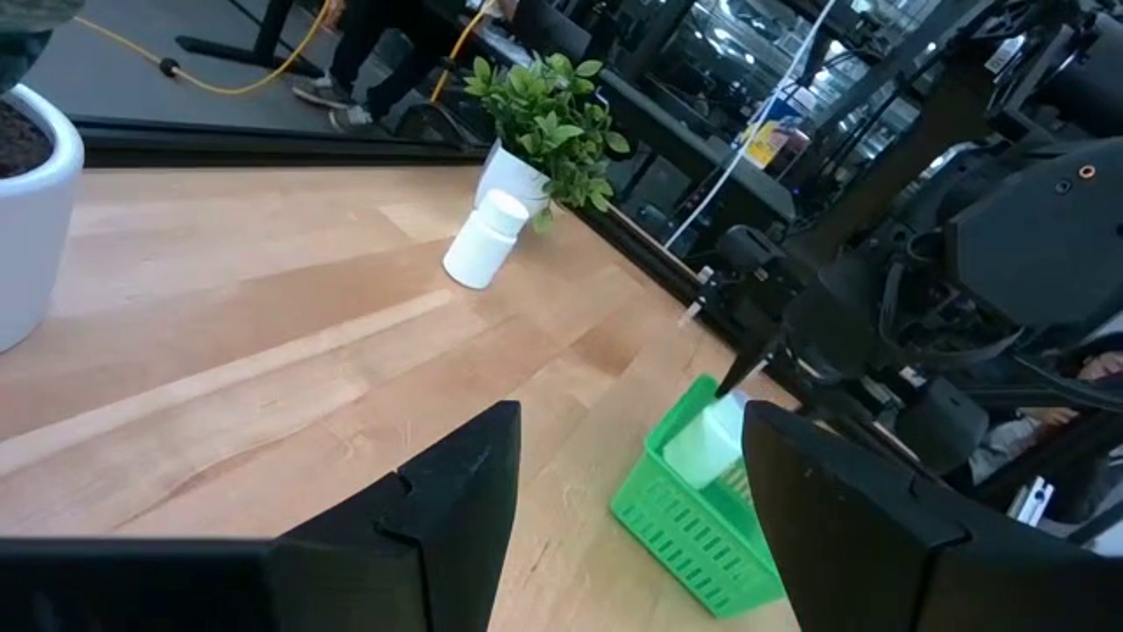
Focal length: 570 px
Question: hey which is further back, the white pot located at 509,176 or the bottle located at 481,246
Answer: the white pot

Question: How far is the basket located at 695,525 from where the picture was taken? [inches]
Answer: 12.1 in

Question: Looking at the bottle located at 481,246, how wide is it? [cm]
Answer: 4.1 cm

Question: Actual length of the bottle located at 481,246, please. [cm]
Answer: 7.8 cm

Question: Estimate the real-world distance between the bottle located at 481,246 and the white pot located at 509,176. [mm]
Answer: 143 mm

